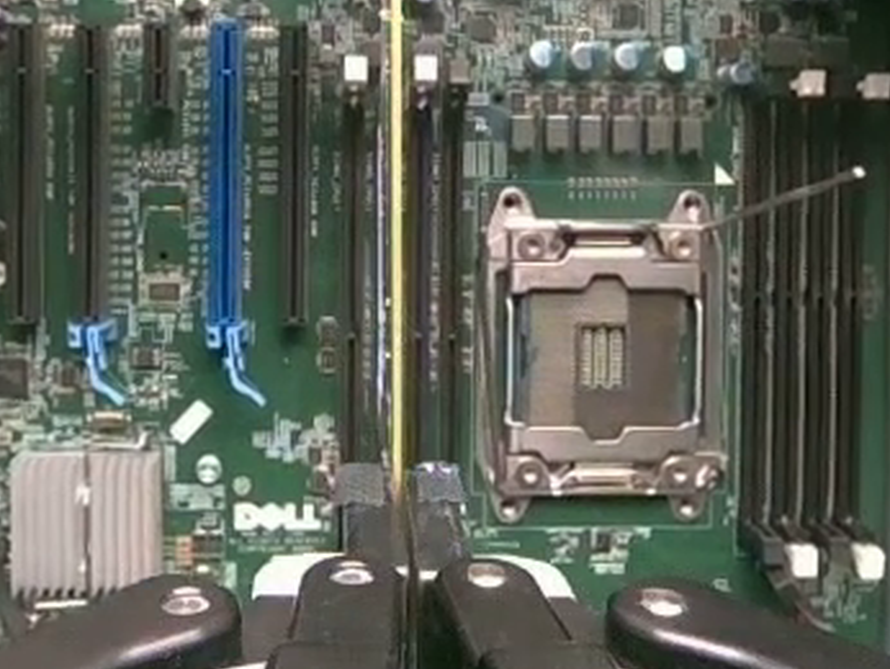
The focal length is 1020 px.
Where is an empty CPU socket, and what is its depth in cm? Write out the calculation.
Position in the image: (598, 353)
Edge pixels: (600, 222), (600, 497)
Span in the image = 497 - 222 = 275 px
True span: about 8.4 cm
Depth = focal length * true span / span in the image = 1020 * 8.4 / 275 = 31.2 cm
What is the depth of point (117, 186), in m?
0.311
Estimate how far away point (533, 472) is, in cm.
30.8
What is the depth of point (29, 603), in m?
0.304
